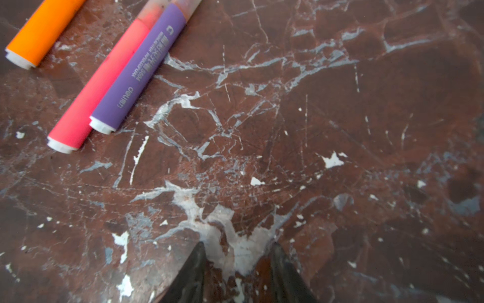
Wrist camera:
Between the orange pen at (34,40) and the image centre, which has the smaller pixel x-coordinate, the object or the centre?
the object

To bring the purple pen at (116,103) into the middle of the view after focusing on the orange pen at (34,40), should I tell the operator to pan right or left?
right

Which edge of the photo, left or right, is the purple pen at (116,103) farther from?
right

